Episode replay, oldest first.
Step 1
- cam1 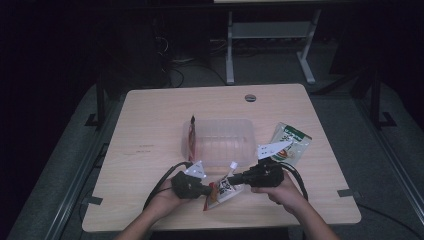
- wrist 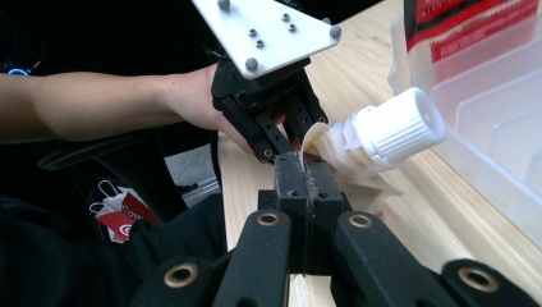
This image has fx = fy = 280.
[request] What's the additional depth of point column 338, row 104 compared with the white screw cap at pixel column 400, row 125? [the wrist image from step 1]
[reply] 233 mm.
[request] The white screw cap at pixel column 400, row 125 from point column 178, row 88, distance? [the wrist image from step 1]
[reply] 229 mm.
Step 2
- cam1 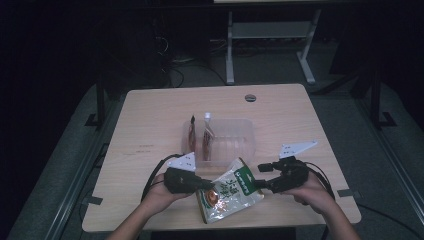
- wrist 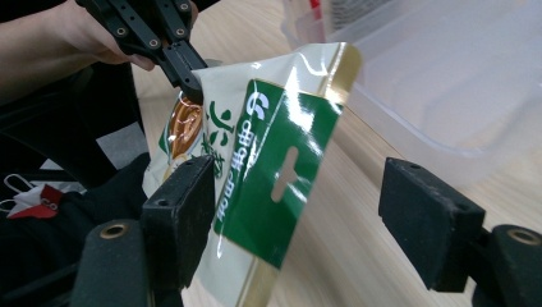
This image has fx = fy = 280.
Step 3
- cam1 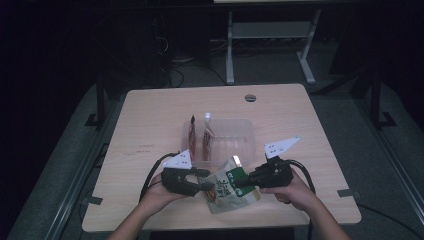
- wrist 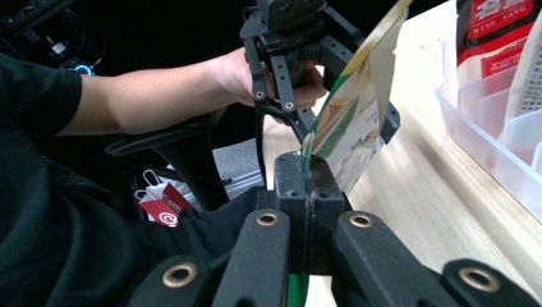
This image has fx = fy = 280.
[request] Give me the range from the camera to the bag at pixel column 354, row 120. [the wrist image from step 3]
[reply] 109 mm.
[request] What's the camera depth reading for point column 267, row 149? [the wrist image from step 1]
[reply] 205 mm.
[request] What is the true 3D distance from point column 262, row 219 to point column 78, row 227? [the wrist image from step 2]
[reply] 299 mm.
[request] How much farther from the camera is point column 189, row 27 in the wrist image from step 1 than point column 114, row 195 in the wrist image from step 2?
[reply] 621 mm.
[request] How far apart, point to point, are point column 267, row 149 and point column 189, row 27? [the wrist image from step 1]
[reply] 922 mm.
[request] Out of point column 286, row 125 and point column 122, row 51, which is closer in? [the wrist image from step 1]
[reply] Point column 286, row 125.
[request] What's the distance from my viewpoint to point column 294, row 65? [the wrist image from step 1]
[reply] 199 mm.
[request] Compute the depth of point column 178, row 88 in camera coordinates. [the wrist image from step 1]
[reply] 269 mm.
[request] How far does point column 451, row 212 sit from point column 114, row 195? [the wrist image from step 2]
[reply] 369 mm.
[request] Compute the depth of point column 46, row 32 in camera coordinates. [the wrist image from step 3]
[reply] 1094 mm.
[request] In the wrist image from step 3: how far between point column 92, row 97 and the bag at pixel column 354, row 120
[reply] 408 mm.
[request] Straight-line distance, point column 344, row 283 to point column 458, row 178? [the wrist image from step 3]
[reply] 211 mm.
